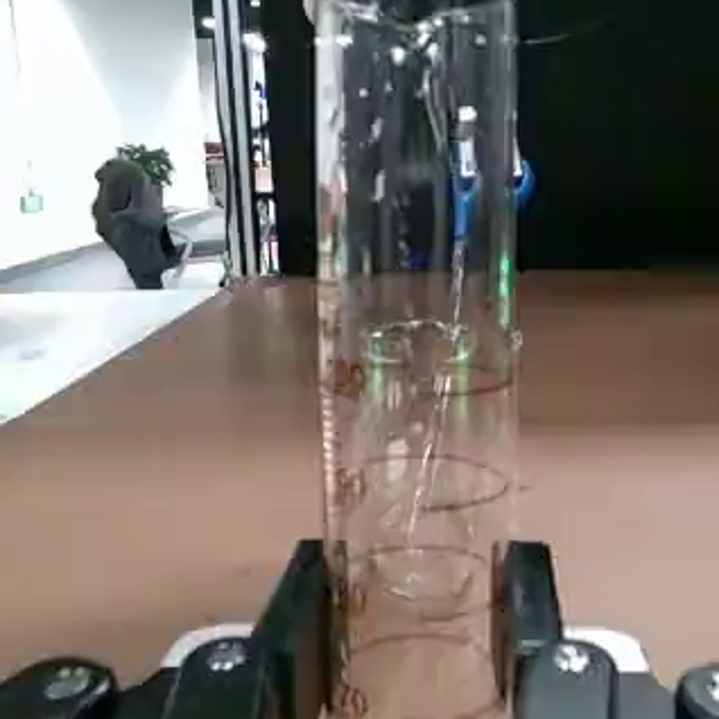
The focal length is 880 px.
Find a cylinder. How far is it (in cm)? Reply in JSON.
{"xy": [414, 39], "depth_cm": 12.6}
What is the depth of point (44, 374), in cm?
84.2
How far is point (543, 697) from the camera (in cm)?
10.1
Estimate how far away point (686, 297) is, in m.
1.115
